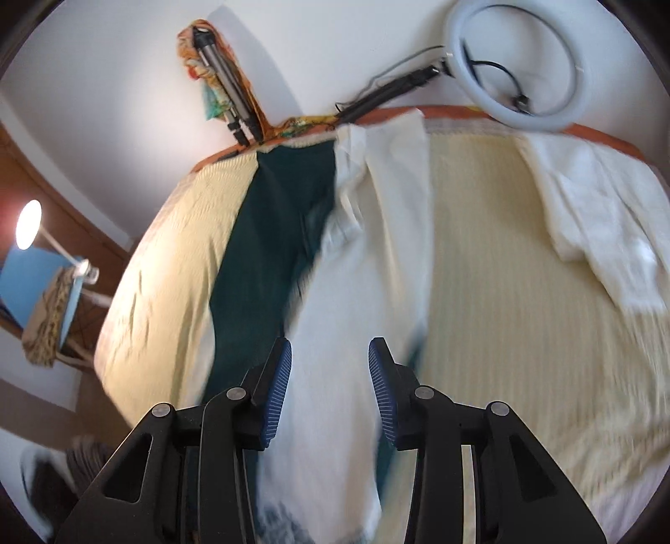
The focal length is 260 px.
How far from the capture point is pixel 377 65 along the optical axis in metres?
0.321

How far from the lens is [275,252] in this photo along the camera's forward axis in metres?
0.278

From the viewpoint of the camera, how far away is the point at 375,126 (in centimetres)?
33.7

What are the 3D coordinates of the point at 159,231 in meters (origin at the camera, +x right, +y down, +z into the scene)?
(-0.372, -0.102, 0.468)

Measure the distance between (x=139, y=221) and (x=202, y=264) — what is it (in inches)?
48.17

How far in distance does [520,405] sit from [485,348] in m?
0.053

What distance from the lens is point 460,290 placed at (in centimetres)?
18.4

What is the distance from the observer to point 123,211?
1.056m

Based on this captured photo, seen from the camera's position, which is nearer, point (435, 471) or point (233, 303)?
point (435, 471)

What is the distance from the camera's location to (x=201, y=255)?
34.0 cm

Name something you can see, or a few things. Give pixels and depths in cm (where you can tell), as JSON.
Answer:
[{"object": "ring light", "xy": [513, 63]}, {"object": "striped cover", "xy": [494, 271], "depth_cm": 17.9}, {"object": "white cloth", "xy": [368, 260], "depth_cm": 23.0}]

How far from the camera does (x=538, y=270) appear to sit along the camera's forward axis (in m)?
0.163

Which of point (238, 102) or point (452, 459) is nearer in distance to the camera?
point (452, 459)

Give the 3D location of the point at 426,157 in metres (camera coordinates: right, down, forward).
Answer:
(0.115, -0.143, 0.267)

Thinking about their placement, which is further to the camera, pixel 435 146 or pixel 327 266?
pixel 435 146

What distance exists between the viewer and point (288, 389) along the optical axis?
0.195 meters

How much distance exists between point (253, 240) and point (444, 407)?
282 millimetres

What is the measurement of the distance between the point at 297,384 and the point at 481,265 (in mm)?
179
